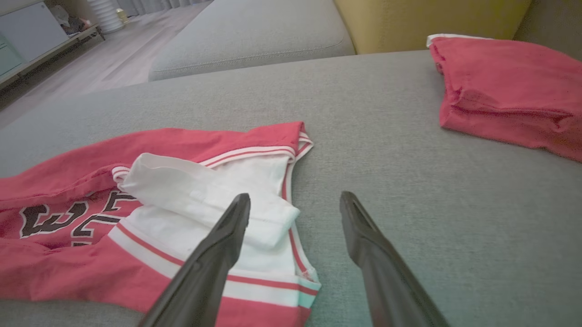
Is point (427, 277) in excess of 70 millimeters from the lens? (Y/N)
Y
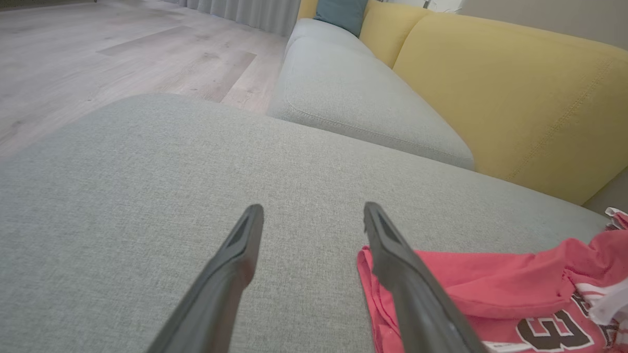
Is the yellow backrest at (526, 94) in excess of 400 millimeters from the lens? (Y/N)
Y
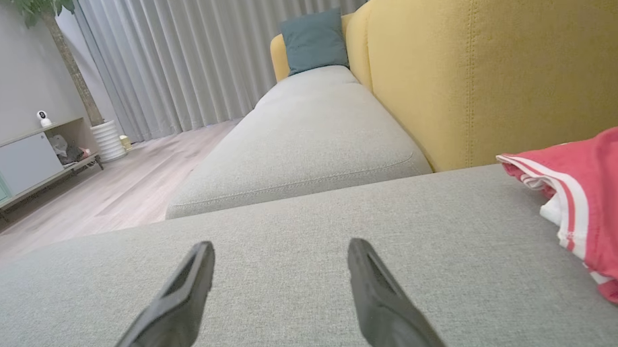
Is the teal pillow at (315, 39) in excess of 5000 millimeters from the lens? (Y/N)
N
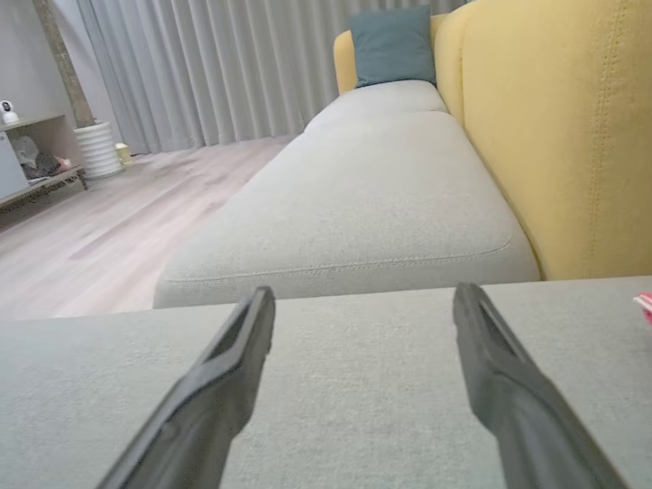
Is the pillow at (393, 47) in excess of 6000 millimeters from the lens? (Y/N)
N
